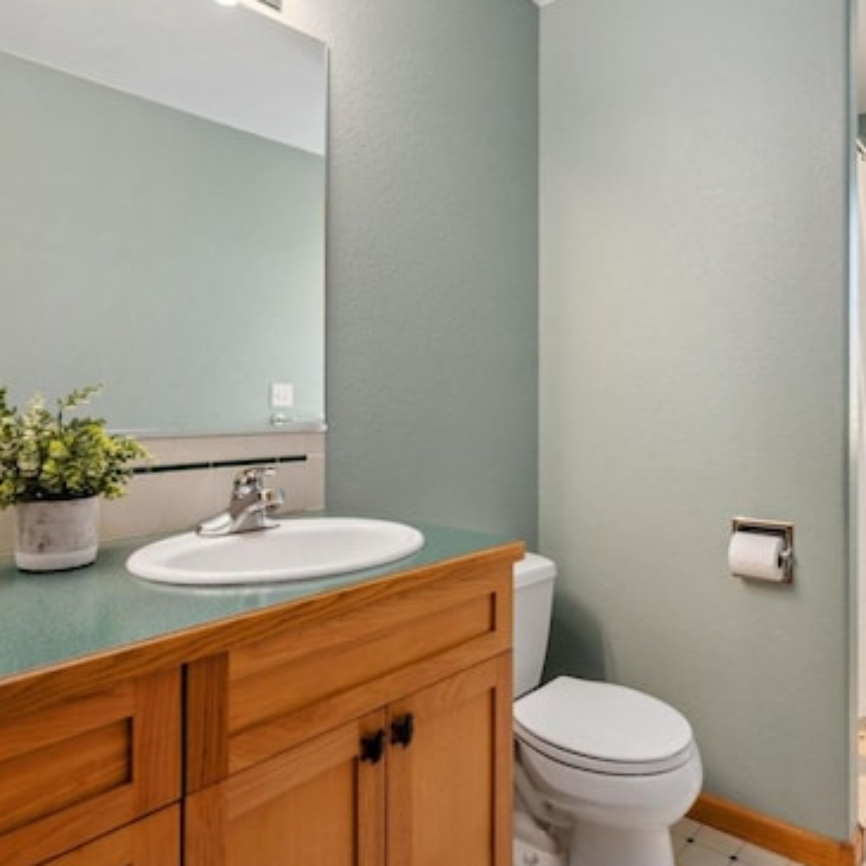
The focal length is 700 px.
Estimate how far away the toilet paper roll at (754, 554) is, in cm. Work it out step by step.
Edges: (727, 557), (789, 557)
Actual size ≈ 15.7 cm
Size in pixels = 789 - 727 = 62 px
Depth = focal length * actual size / size in pixels = 700 * 15.7 / 62 = 177.3 cm
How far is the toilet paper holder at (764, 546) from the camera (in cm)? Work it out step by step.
Edges: (761, 519), (761, 582)
Actual size ≈ 15.9 cm
Size in pixels = 582 - 519 = 63 px
Depth = focal length * actual size / size in pixels = 700 * 15.9 / 63 = 176.7 cm
